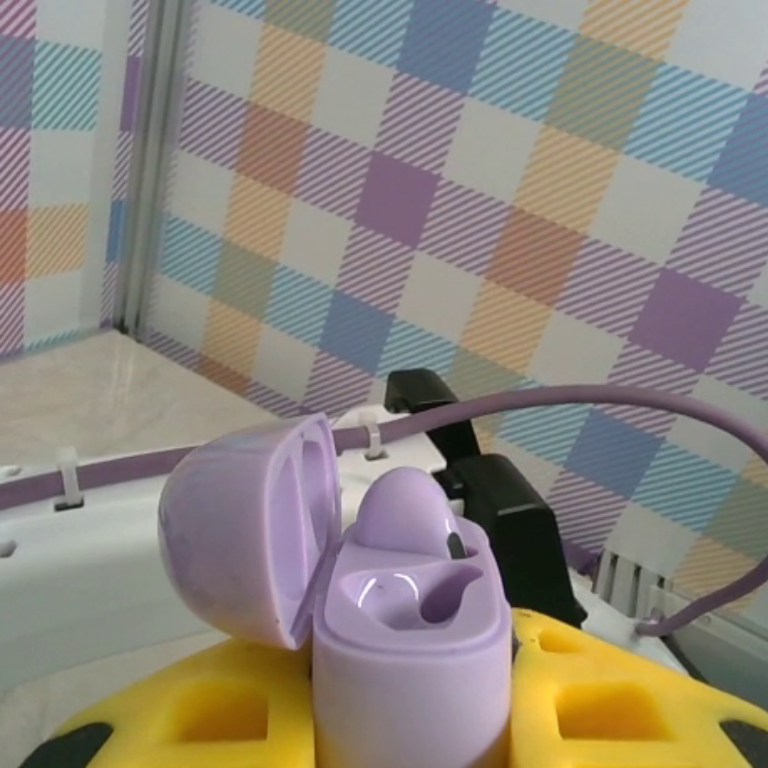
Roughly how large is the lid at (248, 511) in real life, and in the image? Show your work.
Physical size ~ 2.3 cm
Endpoints: (245, 430), (255, 641)
Size in pixels = sqrt((255 - 245)**2 + (641 - 430)**2) = 211 px
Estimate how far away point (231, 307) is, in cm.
91.1
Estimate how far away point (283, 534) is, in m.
0.067
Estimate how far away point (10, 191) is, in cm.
71.2
